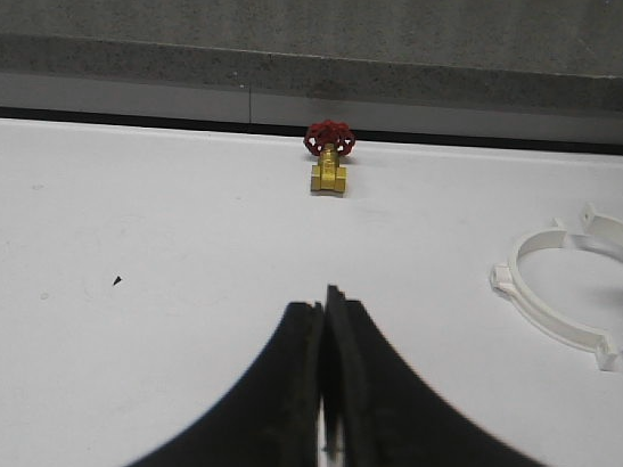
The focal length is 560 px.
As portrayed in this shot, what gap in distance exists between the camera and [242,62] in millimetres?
559

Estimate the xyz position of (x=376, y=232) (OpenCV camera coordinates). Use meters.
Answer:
(0.059, -0.001, 0.507)

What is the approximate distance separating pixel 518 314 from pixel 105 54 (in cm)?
45.4

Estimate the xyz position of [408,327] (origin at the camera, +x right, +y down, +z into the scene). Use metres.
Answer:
(0.073, 0.071, 0.426)

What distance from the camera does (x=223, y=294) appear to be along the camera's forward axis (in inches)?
17.29

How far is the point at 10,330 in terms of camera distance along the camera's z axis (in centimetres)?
40.1

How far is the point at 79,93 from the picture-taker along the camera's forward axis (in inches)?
23.22

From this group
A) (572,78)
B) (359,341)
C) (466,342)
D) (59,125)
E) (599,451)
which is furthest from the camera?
(59,125)

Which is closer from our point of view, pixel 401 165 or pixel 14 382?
pixel 14 382

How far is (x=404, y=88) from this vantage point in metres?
0.58

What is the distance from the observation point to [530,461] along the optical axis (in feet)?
0.21

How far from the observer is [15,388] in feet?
1.21

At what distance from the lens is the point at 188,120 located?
614 mm

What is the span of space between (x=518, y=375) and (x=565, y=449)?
0.184 ft

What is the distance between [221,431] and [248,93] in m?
0.55

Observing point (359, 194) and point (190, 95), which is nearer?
point (359, 194)

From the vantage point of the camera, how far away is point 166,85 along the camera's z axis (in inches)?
22.89

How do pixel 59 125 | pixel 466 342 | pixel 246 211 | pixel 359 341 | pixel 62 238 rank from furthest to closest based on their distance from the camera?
1. pixel 59 125
2. pixel 246 211
3. pixel 62 238
4. pixel 466 342
5. pixel 359 341

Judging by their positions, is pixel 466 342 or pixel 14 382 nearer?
pixel 14 382

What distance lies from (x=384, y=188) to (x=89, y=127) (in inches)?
12.73

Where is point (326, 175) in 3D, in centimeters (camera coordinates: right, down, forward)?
(1.4, -5.5, 53.4)

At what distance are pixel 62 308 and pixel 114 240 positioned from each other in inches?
3.01
